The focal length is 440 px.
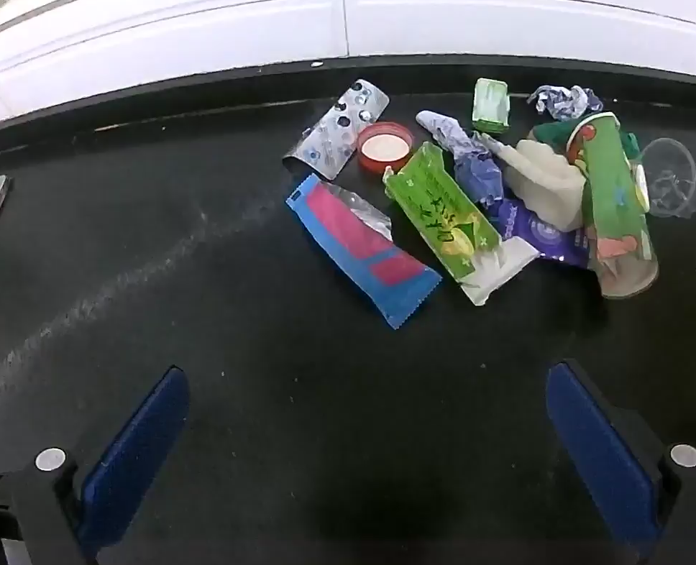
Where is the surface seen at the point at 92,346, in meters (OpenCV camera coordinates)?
(-0.209, 0.056, 0.316)

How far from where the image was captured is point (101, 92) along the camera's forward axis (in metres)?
0.412

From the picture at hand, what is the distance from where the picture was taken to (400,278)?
303 millimetres

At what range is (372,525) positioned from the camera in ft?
0.816

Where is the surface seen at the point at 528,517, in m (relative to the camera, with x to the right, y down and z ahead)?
(0.114, 0.156, 0.240)

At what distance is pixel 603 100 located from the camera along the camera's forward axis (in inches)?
15.86

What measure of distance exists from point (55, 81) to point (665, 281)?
0.655 meters

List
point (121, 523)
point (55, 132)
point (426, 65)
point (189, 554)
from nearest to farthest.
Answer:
point (121, 523)
point (189, 554)
point (426, 65)
point (55, 132)

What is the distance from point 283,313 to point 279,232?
0.071 m

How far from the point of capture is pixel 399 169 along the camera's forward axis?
365mm

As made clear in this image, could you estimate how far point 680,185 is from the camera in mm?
340

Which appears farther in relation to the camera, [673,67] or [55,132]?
[55,132]

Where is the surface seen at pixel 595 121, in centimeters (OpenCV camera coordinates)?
(19.3, -12.3, 28.8)

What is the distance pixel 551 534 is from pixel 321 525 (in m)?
0.150

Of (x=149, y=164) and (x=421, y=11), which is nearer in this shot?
(x=421, y=11)

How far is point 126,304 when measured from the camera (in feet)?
1.092

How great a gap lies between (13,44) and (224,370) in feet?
1.407

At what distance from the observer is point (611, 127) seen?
0.914 ft

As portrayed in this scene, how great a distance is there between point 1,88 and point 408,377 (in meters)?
0.561

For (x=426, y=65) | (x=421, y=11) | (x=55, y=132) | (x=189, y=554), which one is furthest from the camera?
(x=55, y=132)

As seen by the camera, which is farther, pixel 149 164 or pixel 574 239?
pixel 149 164

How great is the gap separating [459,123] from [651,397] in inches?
11.73

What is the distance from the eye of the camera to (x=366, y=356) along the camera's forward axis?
0.301 meters
